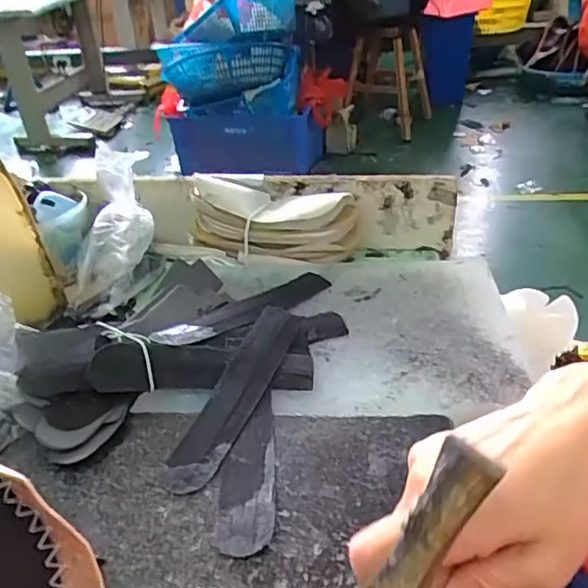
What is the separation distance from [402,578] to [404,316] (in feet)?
1.006

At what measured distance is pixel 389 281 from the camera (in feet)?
1.790

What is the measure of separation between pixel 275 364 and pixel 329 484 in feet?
0.366

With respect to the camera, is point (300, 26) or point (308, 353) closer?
point (308, 353)

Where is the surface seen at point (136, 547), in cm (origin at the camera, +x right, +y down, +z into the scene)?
(-9.2, 14.7, 33.9)

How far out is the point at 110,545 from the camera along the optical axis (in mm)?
340

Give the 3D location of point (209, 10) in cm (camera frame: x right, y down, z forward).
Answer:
(-28.4, -94.7, 194.9)

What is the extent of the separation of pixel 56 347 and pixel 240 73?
177.3 centimetres

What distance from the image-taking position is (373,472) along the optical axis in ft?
1.211

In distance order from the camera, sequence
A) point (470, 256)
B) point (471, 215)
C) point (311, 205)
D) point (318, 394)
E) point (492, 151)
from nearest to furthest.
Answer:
point (318, 394) < point (311, 205) < point (470, 256) < point (471, 215) < point (492, 151)

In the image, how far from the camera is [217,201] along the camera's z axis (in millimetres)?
568

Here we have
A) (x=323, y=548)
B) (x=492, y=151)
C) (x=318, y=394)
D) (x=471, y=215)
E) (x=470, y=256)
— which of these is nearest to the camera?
(x=323, y=548)

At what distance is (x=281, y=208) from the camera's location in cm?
58.6

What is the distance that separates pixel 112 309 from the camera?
0.556 metres

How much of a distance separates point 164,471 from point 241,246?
262 mm

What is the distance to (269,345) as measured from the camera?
1.512ft

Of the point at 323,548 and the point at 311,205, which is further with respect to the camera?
the point at 311,205

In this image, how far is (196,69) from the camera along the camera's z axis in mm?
2050

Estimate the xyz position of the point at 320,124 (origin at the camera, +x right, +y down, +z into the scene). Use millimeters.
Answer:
(108, -704, 2423)

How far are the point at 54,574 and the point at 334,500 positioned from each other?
0.215 metres

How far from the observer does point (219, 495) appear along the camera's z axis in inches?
14.21

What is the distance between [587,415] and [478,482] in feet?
0.245

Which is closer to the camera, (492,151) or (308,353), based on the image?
(308,353)
